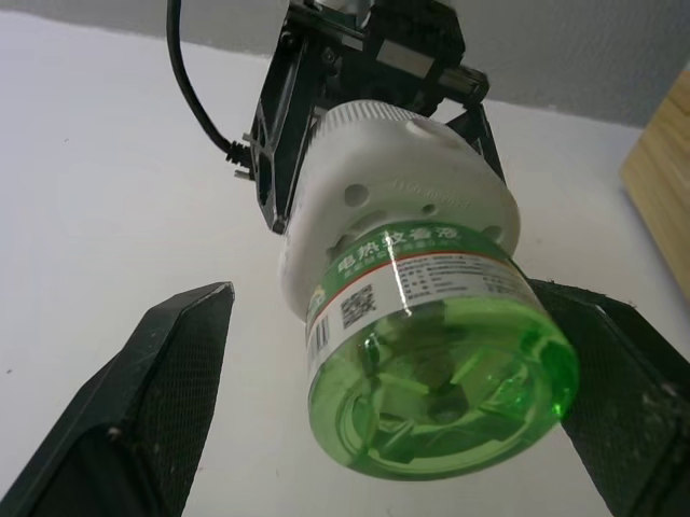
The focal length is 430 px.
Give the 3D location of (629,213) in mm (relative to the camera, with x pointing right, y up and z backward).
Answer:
(272, 41, -401)

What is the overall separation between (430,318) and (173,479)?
0.156ft

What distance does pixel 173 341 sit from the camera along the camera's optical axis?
68 millimetres

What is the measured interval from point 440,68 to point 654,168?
0.339 metres

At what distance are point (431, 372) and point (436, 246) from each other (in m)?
0.022

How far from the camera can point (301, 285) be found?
0.345ft

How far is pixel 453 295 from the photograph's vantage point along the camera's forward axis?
6.7 centimetres

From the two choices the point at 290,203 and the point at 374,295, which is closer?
the point at 374,295

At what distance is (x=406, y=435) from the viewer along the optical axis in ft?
0.265

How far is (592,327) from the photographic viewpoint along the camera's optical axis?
2.90 inches

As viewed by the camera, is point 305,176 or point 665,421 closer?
point 665,421

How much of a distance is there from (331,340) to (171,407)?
2.7cm

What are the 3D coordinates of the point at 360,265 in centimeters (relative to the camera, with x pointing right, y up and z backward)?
(0.3, -0.2, -7.9)

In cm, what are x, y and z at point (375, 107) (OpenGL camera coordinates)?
(0.8, 3.9, -11.0)

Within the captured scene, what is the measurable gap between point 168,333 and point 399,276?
3.9 centimetres

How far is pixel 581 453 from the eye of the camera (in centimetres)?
7.6

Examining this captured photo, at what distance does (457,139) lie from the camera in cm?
10.2

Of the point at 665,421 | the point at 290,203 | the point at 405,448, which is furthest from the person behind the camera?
the point at 290,203

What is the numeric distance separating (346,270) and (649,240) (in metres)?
0.397

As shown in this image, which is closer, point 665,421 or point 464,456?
point 665,421

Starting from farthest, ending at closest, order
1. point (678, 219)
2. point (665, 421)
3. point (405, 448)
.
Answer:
point (678, 219) > point (405, 448) > point (665, 421)

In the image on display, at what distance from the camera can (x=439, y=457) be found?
0.275ft

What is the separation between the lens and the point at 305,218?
0.096m
